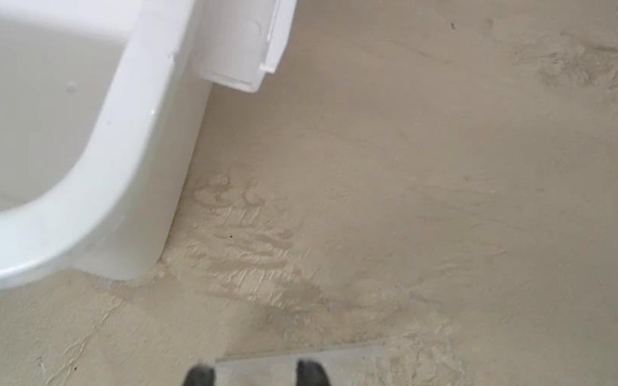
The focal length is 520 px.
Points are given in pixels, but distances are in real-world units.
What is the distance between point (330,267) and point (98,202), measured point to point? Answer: 190 mm.
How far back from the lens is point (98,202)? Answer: 107 mm.
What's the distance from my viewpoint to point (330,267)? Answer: 286 mm.
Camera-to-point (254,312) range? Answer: 275 mm.
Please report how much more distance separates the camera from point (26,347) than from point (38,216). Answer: 154 mm.
